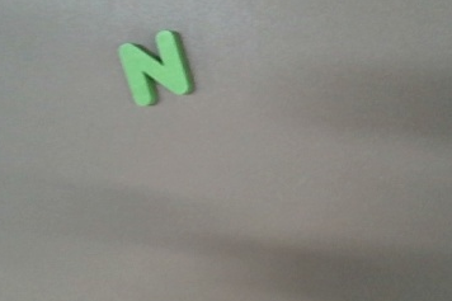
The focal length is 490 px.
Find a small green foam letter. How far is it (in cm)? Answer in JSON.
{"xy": [169, 70], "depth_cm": 24.1}
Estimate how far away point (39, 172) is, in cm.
27.8
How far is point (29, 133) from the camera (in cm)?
27.3
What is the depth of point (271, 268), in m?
0.266
